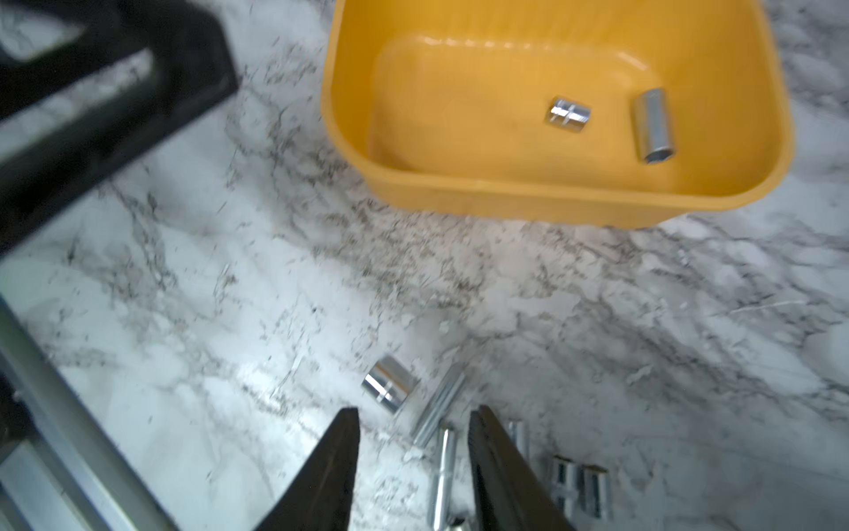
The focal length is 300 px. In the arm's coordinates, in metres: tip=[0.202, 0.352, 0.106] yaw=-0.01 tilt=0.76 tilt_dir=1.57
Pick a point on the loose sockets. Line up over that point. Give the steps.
Loose sockets: at (391, 384)
Spot straight below the gripper: (416, 393)
Error right in the image: about -0.016 m
Error up in the image: about 0.004 m
Image right, in the arm's axes = (cos(yaw), sin(yaw)) = (cos(-0.01), sin(-0.01)) = (1.000, -0.010)
Image up, in the arm's axes = (-sin(yaw), cos(yaw)) = (0.010, 1.000)
Move = error right * image right + error up * image up = -0.016 * (1.000, -0.010) + 0.004 * (0.010, 1.000) = (-0.016, 0.004) m
Target = tip + move = (0.202, 0.352) + (-0.016, 0.004) = (0.186, 0.356) m
Distance to move = sqrt((-0.016)^2 + 0.004^2) = 0.016 m
Already lined up (within 0.02 m)? 0.016 < 0.02, so yes
